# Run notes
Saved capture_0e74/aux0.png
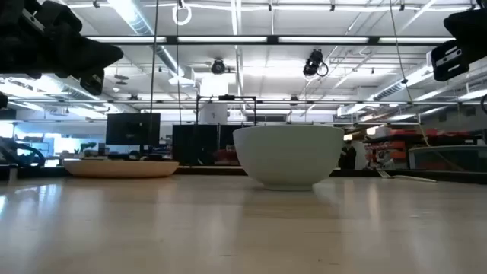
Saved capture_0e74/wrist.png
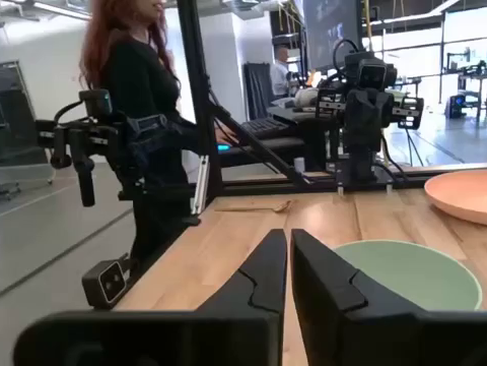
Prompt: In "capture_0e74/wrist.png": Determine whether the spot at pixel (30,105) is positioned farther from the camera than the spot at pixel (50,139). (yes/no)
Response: yes

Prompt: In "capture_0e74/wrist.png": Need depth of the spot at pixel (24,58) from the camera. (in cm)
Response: approx. 489 cm

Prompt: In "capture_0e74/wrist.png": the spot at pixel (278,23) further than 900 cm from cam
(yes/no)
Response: no

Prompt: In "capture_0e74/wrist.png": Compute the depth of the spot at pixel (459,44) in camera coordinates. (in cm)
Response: approx. 502 cm

